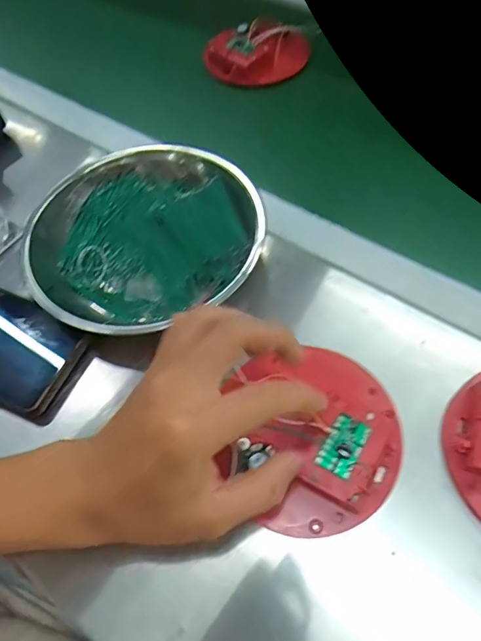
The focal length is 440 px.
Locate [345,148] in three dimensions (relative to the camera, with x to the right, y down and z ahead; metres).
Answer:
(0.133, -0.219, 0.562)

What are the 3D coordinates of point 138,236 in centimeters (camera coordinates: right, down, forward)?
(-8.6, -7.0, 37.1)

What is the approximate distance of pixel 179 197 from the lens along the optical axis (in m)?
0.391

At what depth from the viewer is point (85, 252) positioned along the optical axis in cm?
36.8

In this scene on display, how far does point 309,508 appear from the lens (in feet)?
0.871

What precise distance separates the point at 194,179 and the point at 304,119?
242mm

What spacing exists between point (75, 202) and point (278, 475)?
296 millimetres

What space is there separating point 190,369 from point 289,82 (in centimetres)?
45.2

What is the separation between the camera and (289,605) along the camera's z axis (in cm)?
50.5

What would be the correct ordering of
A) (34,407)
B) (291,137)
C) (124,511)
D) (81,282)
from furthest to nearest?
(291,137) → (81,282) → (34,407) → (124,511)

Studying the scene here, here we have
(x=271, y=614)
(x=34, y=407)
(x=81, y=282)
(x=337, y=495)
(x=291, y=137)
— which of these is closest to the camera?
(x=337, y=495)

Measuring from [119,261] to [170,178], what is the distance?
0.323 ft

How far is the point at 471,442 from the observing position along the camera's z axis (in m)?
0.270

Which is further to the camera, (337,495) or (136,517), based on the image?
(337,495)

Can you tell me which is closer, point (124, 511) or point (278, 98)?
point (124, 511)

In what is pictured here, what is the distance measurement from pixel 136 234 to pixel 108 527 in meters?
0.231

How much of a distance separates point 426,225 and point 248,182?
13.46 inches

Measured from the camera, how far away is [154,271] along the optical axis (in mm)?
362

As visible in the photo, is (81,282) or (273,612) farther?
(273,612)

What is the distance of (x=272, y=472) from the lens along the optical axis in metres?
0.229

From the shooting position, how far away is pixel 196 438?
0.205 metres

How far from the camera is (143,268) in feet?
1.194

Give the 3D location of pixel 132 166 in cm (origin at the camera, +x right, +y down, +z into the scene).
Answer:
(-10.1, -14.4, 41.2)
